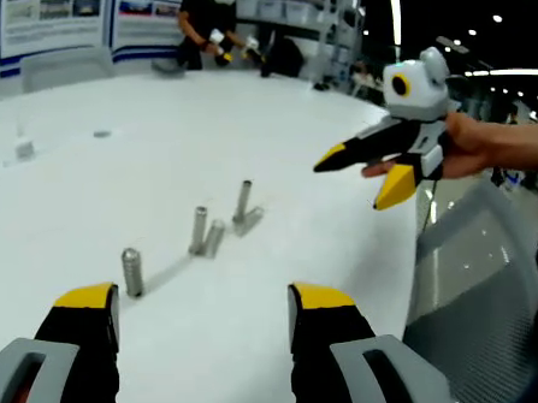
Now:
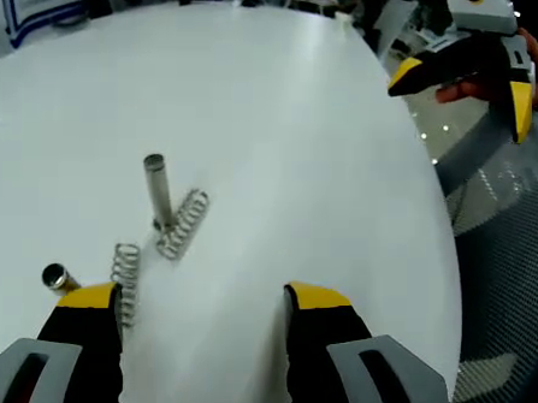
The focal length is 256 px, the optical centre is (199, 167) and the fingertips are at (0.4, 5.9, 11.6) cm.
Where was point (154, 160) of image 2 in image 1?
[248, 183]
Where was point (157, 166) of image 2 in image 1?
[246, 187]
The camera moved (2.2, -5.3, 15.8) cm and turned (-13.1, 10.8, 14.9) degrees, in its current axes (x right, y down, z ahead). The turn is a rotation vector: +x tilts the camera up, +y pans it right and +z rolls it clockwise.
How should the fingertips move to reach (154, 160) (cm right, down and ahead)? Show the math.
Same point in image 1: (248, 183)
Lens distortion: small
Without the rotation = (248, 183) rotated by (13.1, -10.8, -14.9) degrees = (195, 118)
Shift in y = 118 − 160 = -42 px
Pixels from centre = 118 − 167 = -49 px
Depth = (focal length × move down − pixels from centre × move ahead) ÷ shift = (256 × (-5.3) − (-49) × 15.8) ÷ (-42) = (-1356.8 − (-774.2)) ÷ (-42) = -582.6 ÷ (-42) = 13.9 cm
Right of the camera = (x − centre x) × depth ÷ focal length = (154 − 199) × 13.9 ÷ 256 = -2.4 cm
Down from the camera = (y − centre y) × depth ÷ focal length = (160 − 167) × 13.9 ÷ 256 = -0.4 cm
Offset = (right, down, depth) − fingertips = (-2.4, -0.4, 13.9) − (0.4, 5.9, 11.6) = (-2.8, -6.3, 2.3) cm
Would the fingertips close on that exact spot? no
